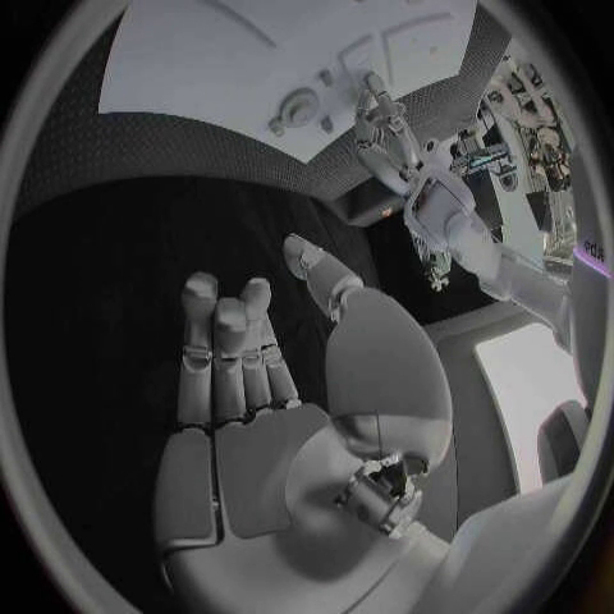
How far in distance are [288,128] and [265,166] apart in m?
0.102

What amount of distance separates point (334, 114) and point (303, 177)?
21.7cm

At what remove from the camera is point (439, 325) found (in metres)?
2.431

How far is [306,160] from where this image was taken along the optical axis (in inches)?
14.13

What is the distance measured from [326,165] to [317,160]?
0.058 meters

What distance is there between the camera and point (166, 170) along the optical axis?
18.2 centimetres

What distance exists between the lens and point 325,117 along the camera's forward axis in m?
0.235

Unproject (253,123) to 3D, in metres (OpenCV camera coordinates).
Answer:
(-0.071, -0.217, 0.195)

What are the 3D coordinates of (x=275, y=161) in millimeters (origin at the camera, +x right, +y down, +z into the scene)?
(-56, -249, 319)

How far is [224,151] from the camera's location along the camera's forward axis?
222 mm

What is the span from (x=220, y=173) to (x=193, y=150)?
86 millimetres

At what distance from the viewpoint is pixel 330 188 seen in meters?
0.614

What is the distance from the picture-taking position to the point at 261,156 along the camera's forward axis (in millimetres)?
282

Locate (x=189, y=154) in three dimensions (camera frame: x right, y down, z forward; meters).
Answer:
(-0.165, -0.180, 0.185)

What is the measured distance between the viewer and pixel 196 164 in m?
0.211

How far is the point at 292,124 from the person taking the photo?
20.6 centimetres

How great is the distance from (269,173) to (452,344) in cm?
293.9

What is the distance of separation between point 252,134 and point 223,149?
5.0cm
